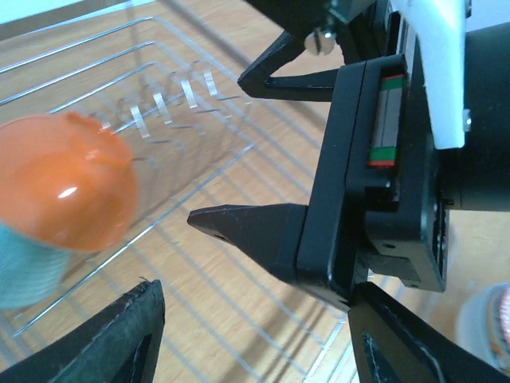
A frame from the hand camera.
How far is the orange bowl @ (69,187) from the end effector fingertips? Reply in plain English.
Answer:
The orange bowl @ (69,187) is located 15.7cm from the end effector's fingertips.
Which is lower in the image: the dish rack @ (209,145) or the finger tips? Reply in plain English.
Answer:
In the image, the finger tips appear lower than the dish rack @ (209,145).
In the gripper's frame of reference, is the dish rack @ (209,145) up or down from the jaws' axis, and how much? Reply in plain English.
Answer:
The TCP, moving up or down in the end effector's frame to center on the dish rack @ (209,145), needs to go 4.8cm down.
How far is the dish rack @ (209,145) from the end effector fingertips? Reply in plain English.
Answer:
The dish rack @ (209,145) is located 30.7cm from the end effector's fingertips.
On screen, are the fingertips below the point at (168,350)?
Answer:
No.
